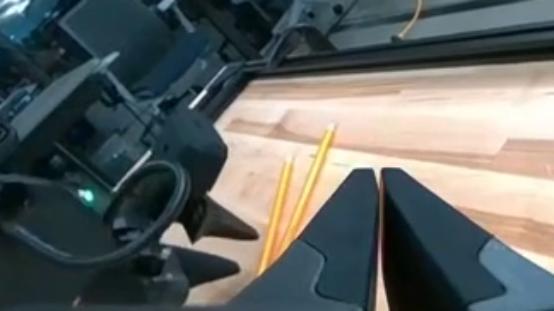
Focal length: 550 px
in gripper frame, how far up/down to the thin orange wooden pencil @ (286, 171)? Down by 19.1 cm.
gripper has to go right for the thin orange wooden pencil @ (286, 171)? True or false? False.
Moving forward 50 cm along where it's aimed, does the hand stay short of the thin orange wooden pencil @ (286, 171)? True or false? False.
